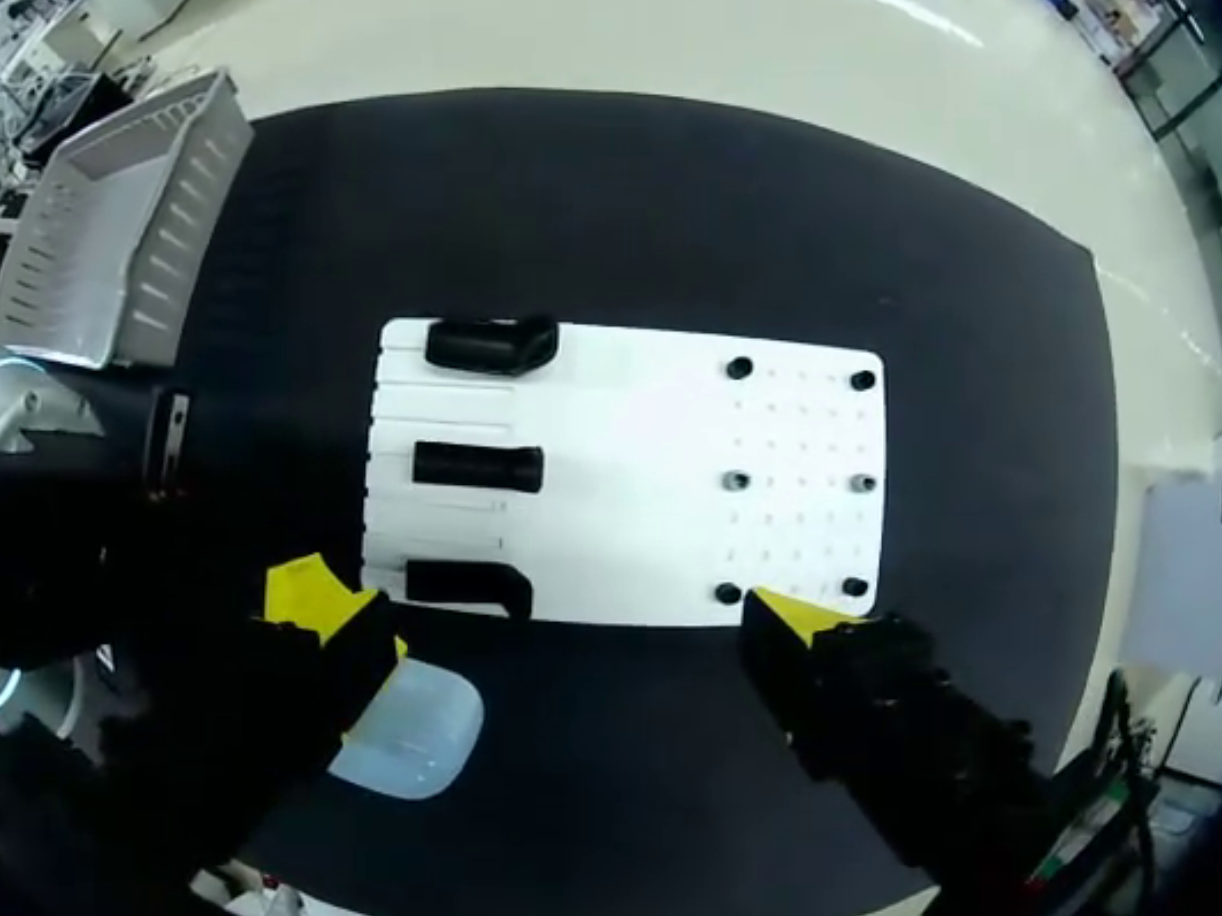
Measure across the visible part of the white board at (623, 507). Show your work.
Real size ≈ 15.8 cm
Endpoints: (615, 624), (636, 327)
Size in the image = √((636 − 615)² + (624 − 327)²) = 298 px
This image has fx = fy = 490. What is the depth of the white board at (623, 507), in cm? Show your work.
Distance from the camera = focal length × real size / size in the image = 490 × 15.8 / 298 = 26.0 cm
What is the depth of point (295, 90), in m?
0.270
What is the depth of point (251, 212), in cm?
27.5
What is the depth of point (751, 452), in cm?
25.1
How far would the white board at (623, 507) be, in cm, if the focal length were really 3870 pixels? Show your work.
Distance from the camera = focal length × real size / size in the image = 3870 × 15.8 / 298 = 205.2 cm
